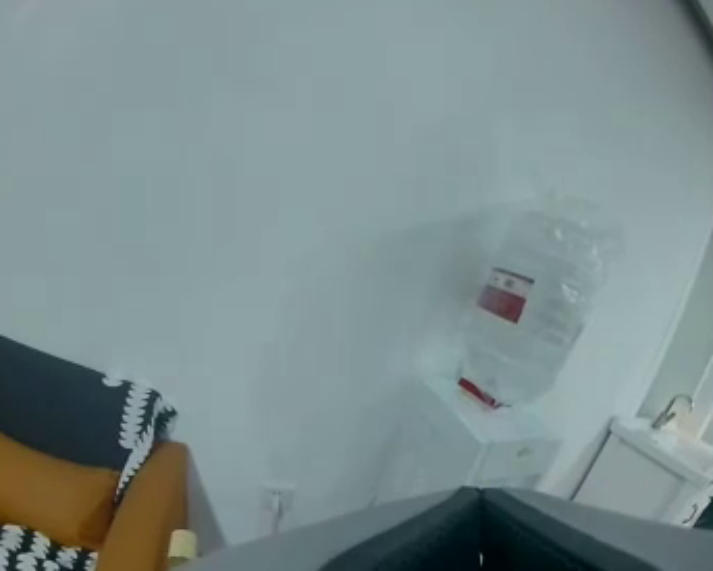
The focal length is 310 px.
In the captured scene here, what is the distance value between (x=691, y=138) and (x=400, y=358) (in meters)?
1.586

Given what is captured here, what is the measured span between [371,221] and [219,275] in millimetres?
339

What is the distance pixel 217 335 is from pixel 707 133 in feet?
6.989

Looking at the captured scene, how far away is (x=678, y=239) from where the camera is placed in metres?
0.917

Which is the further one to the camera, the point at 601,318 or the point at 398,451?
the point at 601,318

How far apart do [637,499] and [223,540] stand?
1580 mm

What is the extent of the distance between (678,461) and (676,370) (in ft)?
3.769

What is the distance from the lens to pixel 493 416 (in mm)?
601

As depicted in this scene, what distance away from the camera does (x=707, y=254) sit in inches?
47.39

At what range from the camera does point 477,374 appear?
2.095ft

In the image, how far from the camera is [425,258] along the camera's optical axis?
75.1cm

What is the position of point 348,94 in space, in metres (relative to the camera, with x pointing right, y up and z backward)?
(-0.039, 0.408, -0.667)

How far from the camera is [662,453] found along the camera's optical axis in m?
0.734

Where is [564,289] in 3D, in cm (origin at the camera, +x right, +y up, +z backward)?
(41.5, 0.3, -54.5)

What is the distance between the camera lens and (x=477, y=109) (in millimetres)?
704

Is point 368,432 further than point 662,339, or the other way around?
point 662,339

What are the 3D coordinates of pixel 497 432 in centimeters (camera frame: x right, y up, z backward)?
(27.0, -30.0, -54.2)

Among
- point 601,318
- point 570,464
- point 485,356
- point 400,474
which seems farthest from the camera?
point 570,464

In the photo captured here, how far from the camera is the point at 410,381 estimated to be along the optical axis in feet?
2.617

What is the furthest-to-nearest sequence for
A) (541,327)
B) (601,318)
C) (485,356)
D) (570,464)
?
(570,464), (601,318), (485,356), (541,327)

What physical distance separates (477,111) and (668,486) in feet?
5.026

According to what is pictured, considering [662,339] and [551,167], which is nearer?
[551,167]

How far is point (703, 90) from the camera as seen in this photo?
0.808 metres
